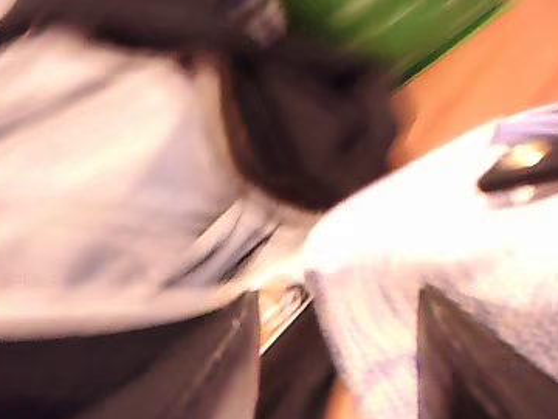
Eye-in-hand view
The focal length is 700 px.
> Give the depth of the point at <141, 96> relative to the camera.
0.43 meters
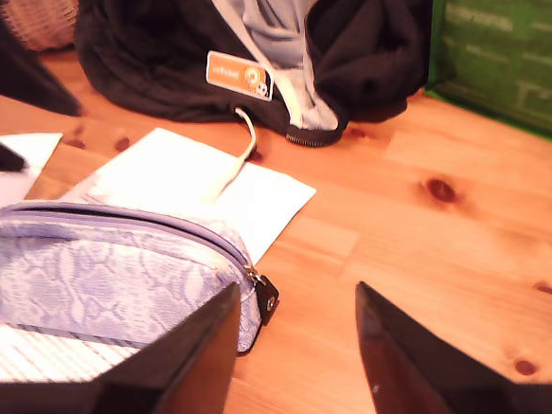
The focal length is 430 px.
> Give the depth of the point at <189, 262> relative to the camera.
0.25 meters
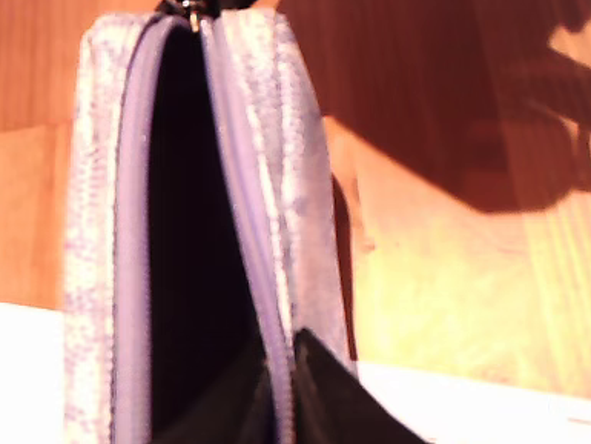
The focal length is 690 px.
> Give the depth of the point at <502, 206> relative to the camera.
0.22 meters
